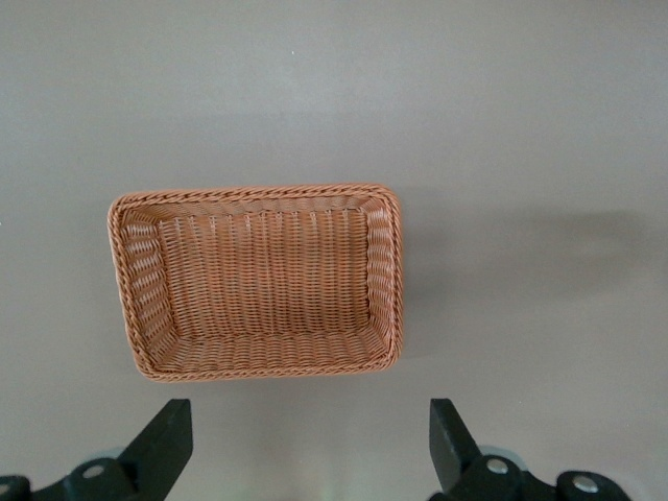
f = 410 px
Q1. Let me know the length of the brown basket.
[1] 21cm
[2] 13cm
[3] 8cm
[4] 34cm
A1. [4]

Q2. What's the actual width across the brown basket?
[1] 14cm
[2] 8cm
[3] 24cm
A2. [3]

